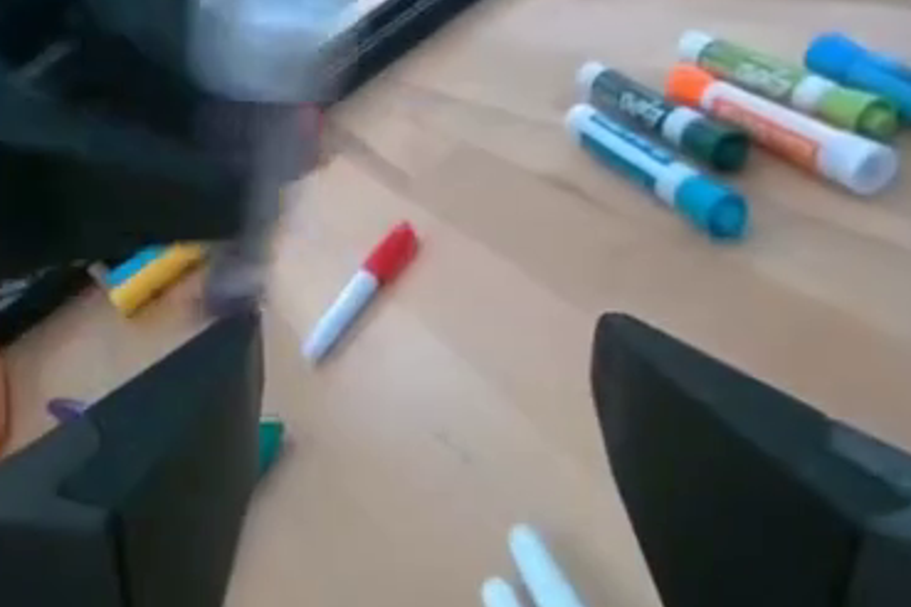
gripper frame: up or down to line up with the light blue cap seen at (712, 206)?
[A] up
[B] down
[B]

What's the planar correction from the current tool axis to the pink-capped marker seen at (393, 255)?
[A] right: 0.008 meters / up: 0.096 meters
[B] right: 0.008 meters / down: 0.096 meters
[B]

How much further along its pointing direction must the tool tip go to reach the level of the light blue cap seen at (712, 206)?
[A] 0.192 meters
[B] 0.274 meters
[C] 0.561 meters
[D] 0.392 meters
[A]

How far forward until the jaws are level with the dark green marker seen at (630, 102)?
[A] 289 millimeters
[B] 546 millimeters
[A]

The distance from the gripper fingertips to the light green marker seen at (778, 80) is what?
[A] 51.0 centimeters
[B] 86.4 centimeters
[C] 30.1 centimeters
[C]

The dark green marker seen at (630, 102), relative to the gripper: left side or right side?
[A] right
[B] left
[A]

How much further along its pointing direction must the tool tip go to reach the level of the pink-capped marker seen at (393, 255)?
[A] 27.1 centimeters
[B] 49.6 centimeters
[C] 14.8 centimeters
[A]

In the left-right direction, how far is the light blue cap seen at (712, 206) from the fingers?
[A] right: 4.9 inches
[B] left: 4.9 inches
[A]

